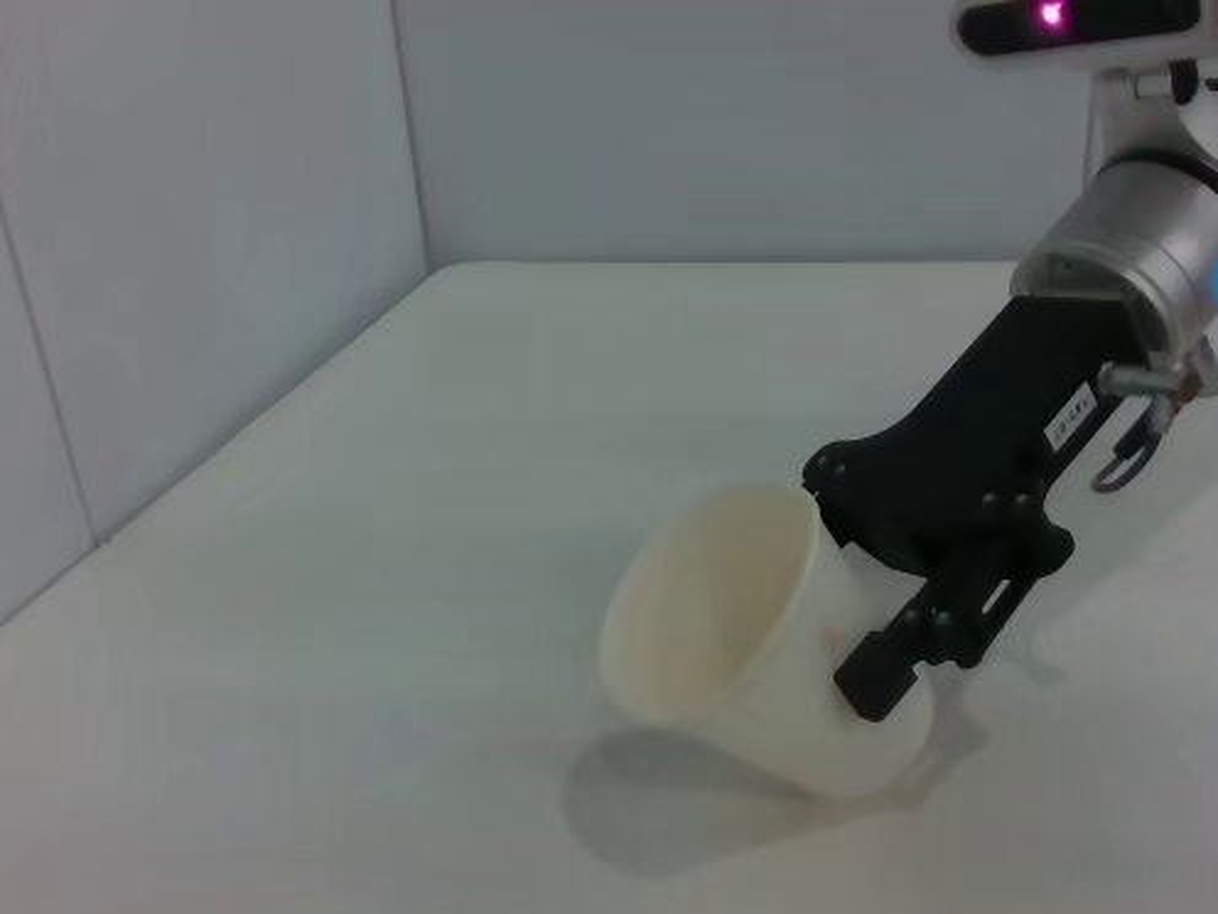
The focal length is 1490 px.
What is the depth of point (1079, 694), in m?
0.491
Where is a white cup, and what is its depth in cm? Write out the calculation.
Pixel: (740, 610)
Opposite edges: (668, 525), (836, 797)
Size in the image = √((836 - 668)² + (797 - 525)²) = 320 px
True size ≈ 9.6 cm
Depth = focal length × true size / size in the image = 1490 × 9.6 / 320 = 44.7 cm
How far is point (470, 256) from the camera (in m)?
0.982
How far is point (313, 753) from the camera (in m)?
0.506
